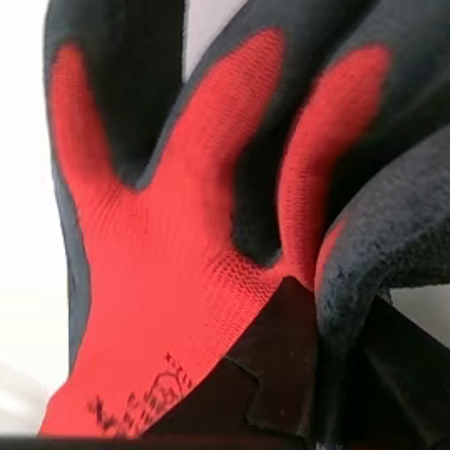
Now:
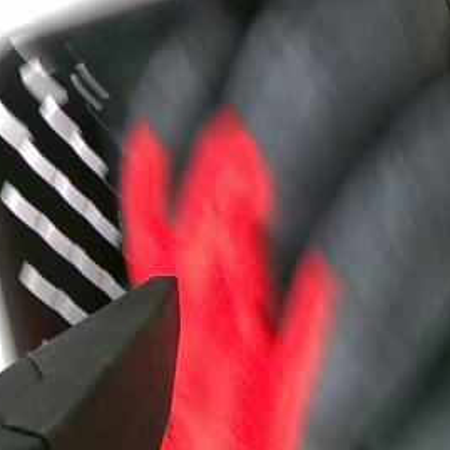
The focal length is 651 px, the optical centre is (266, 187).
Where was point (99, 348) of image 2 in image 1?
on the gripper
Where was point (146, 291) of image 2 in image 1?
on the gripper
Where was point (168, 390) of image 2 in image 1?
on the gripper
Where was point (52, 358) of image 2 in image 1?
on the gripper
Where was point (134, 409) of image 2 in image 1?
on the gripper
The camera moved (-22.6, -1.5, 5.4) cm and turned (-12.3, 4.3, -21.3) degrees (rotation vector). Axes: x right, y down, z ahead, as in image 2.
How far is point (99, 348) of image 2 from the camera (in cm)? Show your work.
Match in image 1: it moves with the camera, so can't triangulate
Estimated depth ≈ 7.6 cm
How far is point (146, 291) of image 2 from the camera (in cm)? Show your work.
Match in image 1: it moves with the camera, so can't triangulate
Estimated depth ≈ 9.8 cm
